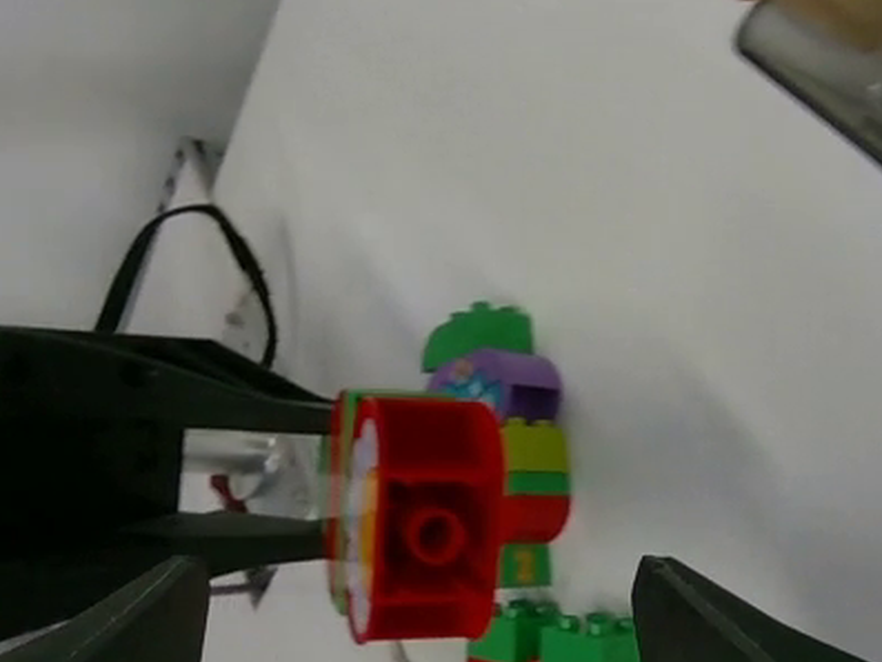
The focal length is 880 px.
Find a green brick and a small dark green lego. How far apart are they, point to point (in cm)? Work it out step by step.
Green brick: at (480, 327), depth ≈ 39.1 cm
Small dark green lego: at (589, 654), depth ≈ 32.7 cm
Offset in the image plane ≈ 13.6 cm
Depth offset = 39.1 - 32.7 = 6.4 cm
Straight-line distance = sqrt(offset in the image plane^2 + depth offset^2) = sqrt(13.6^2 + 6.4^2) = 15.0 cm
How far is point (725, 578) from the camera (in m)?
0.315
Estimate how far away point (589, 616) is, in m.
0.350
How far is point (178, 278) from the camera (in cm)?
78.0
